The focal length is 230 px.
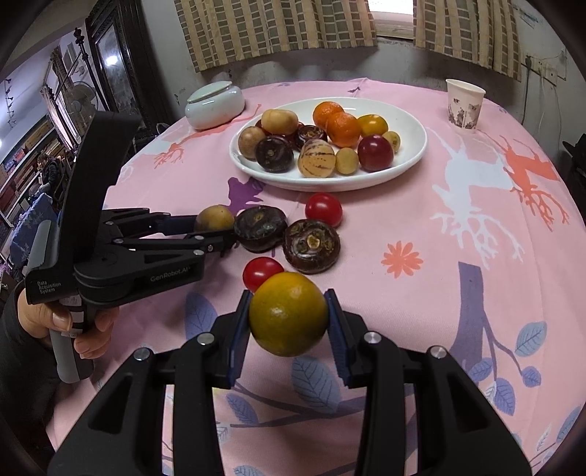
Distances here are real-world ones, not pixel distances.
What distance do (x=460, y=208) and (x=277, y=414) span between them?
23.7 centimetres

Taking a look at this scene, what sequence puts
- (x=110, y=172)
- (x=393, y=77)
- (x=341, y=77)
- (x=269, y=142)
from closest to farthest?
(x=110, y=172), (x=269, y=142), (x=393, y=77), (x=341, y=77)

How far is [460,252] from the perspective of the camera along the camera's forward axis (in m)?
0.151

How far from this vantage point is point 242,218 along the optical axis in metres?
0.196

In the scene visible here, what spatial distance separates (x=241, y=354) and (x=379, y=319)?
9.9cm

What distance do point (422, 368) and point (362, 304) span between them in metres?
0.085

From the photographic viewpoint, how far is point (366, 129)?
0.805 feet

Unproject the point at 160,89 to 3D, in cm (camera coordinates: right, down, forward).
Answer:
(-84.6, -97.1, 104.0)

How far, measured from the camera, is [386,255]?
168 mm

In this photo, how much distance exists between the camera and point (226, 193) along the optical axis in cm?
25.3

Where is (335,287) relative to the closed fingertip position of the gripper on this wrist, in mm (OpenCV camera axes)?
(32, -1, 32)

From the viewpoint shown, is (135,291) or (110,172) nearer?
(110,172)

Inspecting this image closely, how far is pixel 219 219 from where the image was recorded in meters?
0.195

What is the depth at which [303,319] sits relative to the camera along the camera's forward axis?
9.5 cm

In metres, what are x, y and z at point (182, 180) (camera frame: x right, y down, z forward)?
(-0.161, -0.087, 0.301)

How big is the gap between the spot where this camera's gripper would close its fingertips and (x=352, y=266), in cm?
6.3

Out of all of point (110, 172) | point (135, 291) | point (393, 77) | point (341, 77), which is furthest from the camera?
point (341, 77)

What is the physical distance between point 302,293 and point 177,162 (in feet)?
1.179

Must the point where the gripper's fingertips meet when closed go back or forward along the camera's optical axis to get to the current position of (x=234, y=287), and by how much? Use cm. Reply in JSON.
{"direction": "forward", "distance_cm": 4.8}

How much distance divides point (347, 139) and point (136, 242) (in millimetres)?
238

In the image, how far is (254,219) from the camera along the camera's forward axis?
0.191 m

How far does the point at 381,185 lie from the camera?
0.712ft

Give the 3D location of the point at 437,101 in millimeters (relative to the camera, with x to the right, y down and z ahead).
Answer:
(310, -291, 331)

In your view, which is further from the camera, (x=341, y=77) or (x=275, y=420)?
(x=341, y=77)

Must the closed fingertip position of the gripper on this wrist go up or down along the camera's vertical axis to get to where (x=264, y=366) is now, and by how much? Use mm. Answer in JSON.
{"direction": "down", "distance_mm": 49}

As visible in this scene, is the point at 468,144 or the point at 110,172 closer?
the point at 110,172

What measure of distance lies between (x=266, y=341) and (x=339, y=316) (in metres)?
0.036
